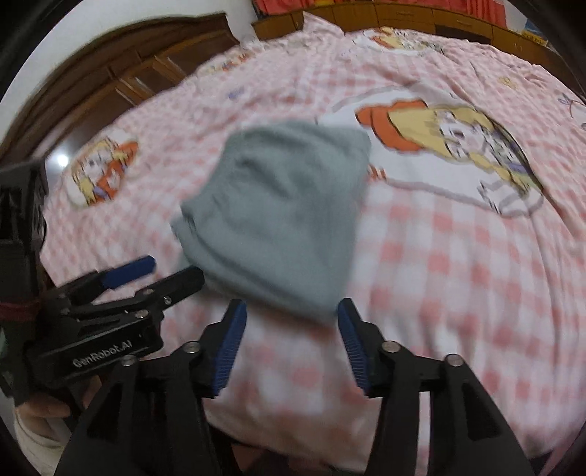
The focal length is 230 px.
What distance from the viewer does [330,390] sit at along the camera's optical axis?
13.3 centimetres

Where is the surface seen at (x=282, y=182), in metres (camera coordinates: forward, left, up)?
(0.179, 0.010, 0.051)

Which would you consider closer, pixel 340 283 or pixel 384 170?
pixel 340 283

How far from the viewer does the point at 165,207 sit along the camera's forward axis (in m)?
0.256

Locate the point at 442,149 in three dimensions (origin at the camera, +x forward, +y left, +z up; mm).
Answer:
(188, -158, 102)

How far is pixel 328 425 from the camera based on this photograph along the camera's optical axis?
12.1cm

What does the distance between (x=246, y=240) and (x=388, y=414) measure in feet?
0.443

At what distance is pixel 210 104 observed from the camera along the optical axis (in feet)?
1.398

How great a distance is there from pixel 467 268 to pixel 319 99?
365 millimetres

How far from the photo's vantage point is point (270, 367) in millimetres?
151

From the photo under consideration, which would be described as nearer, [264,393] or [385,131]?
[264,393]

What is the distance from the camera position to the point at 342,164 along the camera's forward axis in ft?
0.567

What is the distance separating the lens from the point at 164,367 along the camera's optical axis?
6.3cm

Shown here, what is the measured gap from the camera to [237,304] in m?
0.111

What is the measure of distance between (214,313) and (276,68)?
0.628m

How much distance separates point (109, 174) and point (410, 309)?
587mm

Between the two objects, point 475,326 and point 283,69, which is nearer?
point 475,326

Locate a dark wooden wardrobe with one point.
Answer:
(121, 81)
